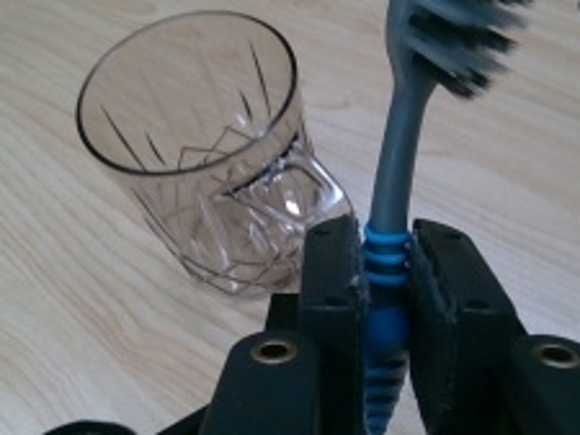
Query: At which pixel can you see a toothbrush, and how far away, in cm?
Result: (398, 196), 9 centimeters
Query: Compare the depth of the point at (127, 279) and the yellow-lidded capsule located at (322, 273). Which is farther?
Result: Can't see any yellow-lidded capsule
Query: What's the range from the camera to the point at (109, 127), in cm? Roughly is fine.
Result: 21
